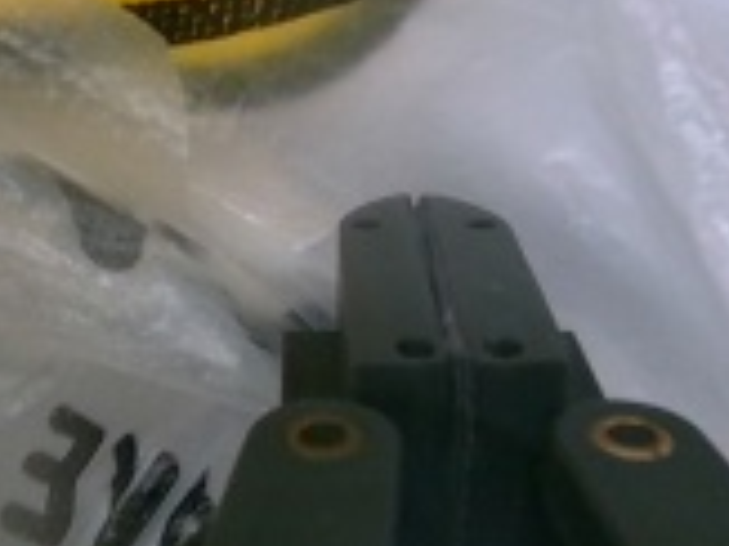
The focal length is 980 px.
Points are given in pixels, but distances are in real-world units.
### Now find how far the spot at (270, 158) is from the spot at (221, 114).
9 mm

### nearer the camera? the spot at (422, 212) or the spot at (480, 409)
the spot at (480, 409)

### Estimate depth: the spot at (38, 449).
98 mm

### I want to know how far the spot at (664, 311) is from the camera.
118 mm

